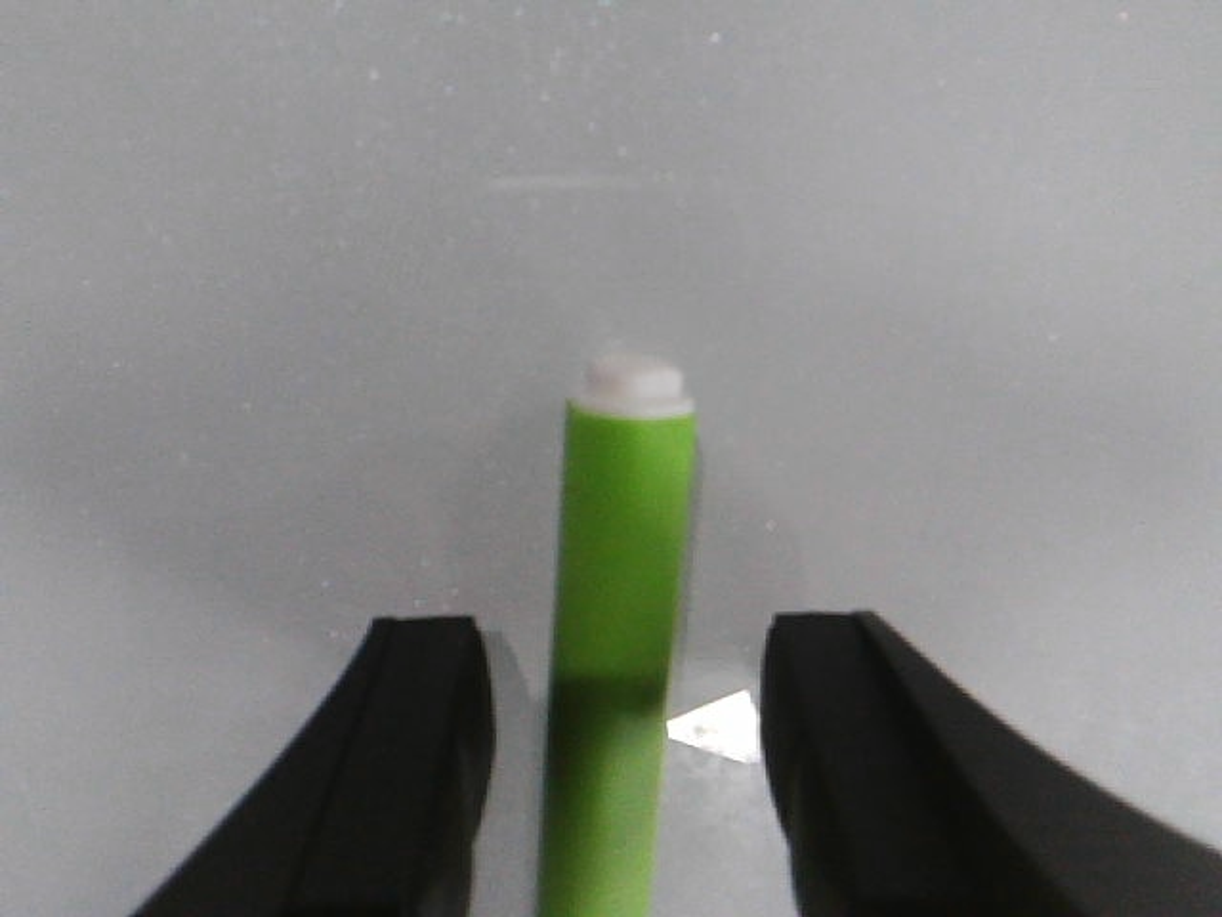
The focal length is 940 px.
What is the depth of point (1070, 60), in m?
0.107
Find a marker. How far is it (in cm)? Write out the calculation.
Pixel: (615, 652)
Edges: (552, 635), (674, 642)
Apparent span = √((674 − 552)² + (642 − 635)²) = 122 px
Real span ≈ 1.5 cm
Distance = focal length × real span / apparent span = 940 × 1.5 / 122 = 11.6 cm
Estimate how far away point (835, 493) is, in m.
0.118
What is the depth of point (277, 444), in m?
0.119
